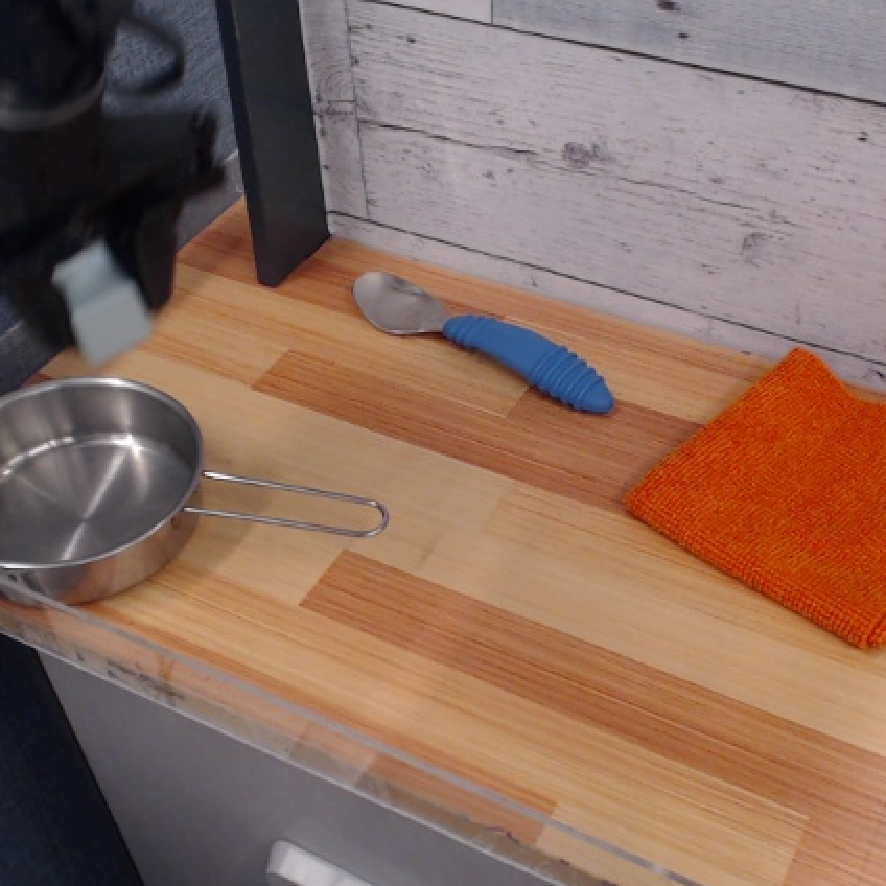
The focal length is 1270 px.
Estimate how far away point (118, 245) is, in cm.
42.8
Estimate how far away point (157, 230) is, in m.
0.397
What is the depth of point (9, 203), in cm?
36.9
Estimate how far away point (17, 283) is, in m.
0.378
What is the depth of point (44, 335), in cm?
40.7
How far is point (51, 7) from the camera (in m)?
0.308
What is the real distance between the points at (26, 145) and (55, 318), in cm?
7.3
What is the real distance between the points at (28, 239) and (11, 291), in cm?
1.8
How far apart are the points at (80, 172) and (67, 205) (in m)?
0.013
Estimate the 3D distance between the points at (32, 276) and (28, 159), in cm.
4.4
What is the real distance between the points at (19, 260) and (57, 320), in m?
0.030
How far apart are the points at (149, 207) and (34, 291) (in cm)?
4.3
